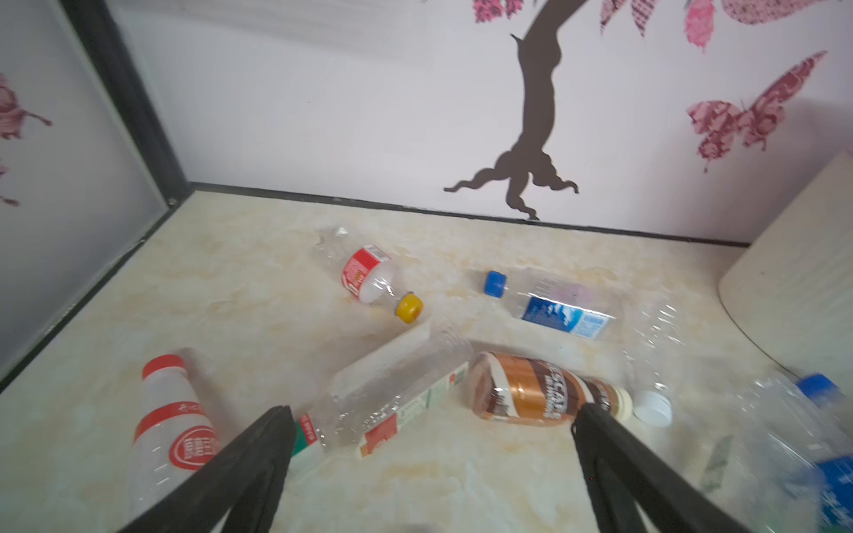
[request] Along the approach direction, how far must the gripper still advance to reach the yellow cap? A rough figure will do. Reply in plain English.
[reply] The gripper's remaining advance to be level with the yellow cap is 21 cm.
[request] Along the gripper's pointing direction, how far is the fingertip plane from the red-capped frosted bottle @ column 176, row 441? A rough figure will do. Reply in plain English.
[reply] Along where the gripper points, the separation between its tips and the red-capped frosted bottle @ column 176, row 441 is 7 cm.
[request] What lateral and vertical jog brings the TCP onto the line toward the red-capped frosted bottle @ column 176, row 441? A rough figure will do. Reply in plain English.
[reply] To face the red-capped frosted bottle @ column 176, row 441 head-on, the hand should translate 18 cm left and 12 cm down.
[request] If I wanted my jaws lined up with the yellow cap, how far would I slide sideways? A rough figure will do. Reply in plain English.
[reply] Lining my fingers up with the yellow cap takes a sideways move of 2 cm left.
